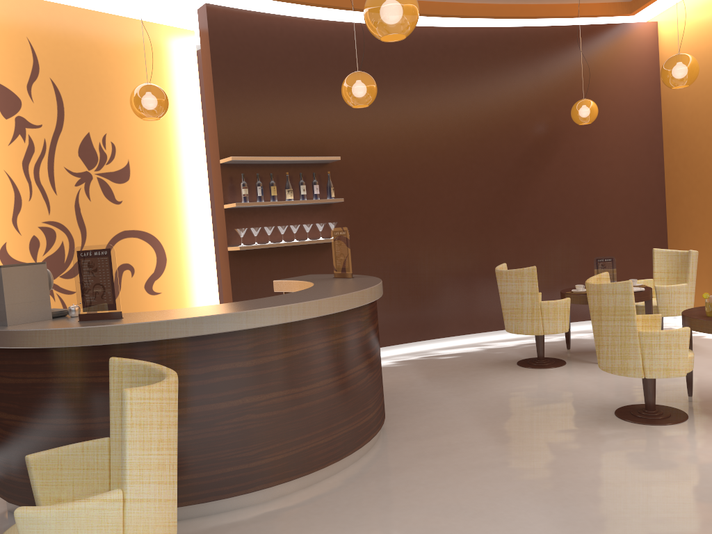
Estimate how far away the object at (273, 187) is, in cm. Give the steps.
Edges: (271, 173), (273, 201)
True span ≈ 29.3 cm
Span in the image = √((273 − 271)² + (201 − 173)²) = 28 px
Focal length ≈ 620 px
Depth = focal length × true span ÷ span in the image = 620 × 29.3 ÷ 28 = 648.8 cm
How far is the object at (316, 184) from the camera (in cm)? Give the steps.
Edges: (315, 173), (316, 200)
True span ≈ 28.9 cm
Span in the image = √((316 − 315)² + (200 − 173)²) = 27 px
Depth = focal length × true span ÷ span in the image = 620 × 28.9 ÷ 27 = 663.6 cm
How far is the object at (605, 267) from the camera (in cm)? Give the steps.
Edges: (610, 257), (610, 281)
True span ≈ 25.5 cm
Span in the image = 281 − 257 = 24 px
Depth = focal length × true span ÷ span in the image = 620 × 25.5 ÷ 24 = 658.8 cm
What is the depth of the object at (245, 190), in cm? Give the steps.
Edges: (243, 173), (245, 203)
True span ≈ 29.5 cm
Span in the image = √((245 − 243)² + (203 − 173)²) = 30 px
Depth = focal length × true span ÷ span in the image = 620 × 29.5 ÷ 30 = 609.7 cm
